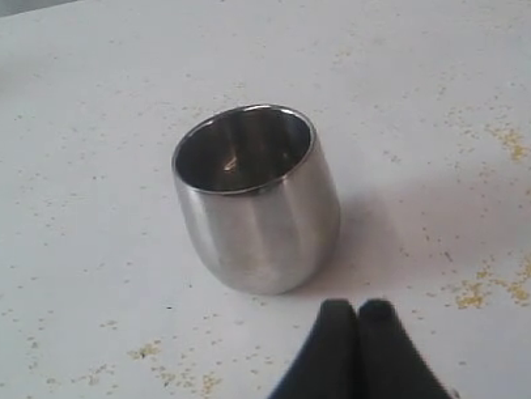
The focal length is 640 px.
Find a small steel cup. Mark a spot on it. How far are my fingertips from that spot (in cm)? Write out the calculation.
Where the fingertips would meet: at (356, 347), depth ≈ 12.0 cm
Small steel cup: at (258, 196), depth ≈ 26.9 cm
Forward = object depth - fingertip depth = 26.9 - 12.0 = 14.9 cm
Right of the fingertips ≈ -3.9 cm
Down from the fingertips ≈ -2.3 cm
Straight-line distance = √(forward² + right² + down²) = √(14.9² + (-3.9)² + (-2.3)²) = 15.6 cm
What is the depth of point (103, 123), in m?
0.467
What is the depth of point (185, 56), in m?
0.534
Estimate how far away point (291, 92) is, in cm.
46.8
